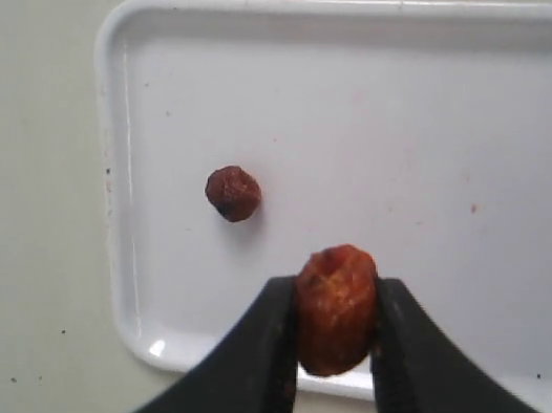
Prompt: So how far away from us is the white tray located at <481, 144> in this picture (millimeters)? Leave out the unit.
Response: 233

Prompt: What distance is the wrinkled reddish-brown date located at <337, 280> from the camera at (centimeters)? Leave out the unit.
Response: 10.8

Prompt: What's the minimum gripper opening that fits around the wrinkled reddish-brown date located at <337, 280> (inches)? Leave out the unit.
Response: 0.6

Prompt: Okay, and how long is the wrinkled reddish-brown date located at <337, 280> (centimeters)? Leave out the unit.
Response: 2.7

